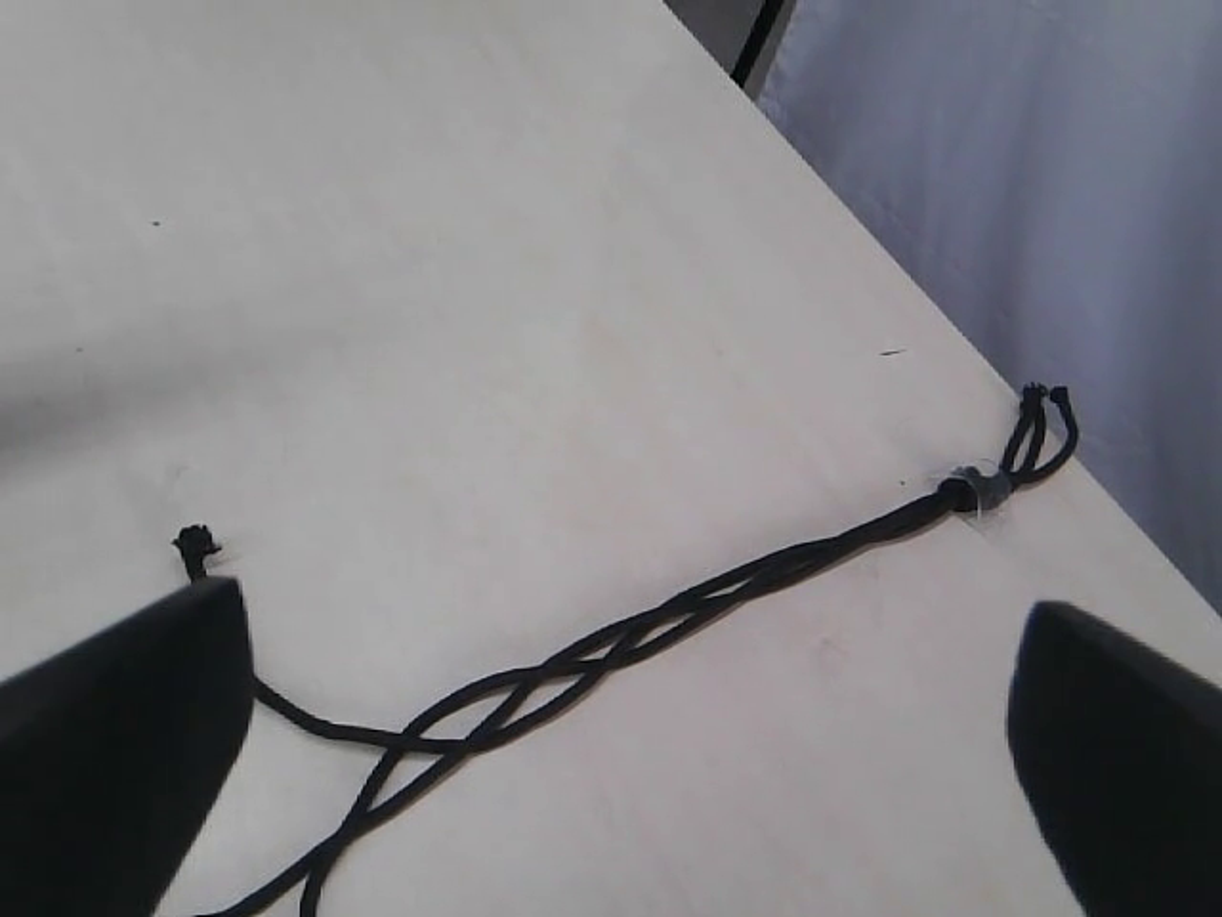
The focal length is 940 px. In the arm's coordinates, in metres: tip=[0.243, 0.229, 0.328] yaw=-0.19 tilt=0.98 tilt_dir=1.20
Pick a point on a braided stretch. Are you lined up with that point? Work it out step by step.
Braided stretch: pixel (575, 669)
Spot straight below the gripper: below the image
Gap right in the image: about 0.077 m
Gap up in the image: about 0.126 m
Image right, in the arm's axes = (cos(yaw), sin(yaw)) = (cos(-0.19), sin(-0.19)) = (0.982, -0.189)
Image up, in the arm's axes = (-sin(yaw), cos(yaw)) = (0.189, 0.982)
Move = gap right * image right + gap up * image up = 0.077 * (0.982, -0.189) + 0.126 * (0.189, 0.982) = (0.099, 0.109) m
Target = tip + move = (0.243, 0.229) + (0.099, 0.109) = (0.342, 0.338) m
Length of the move = sqrt(0.099^2 + 0.109^2) = 0.147 m
Lined up (within 0.02 m)? 0.147 >= 0.02, so no
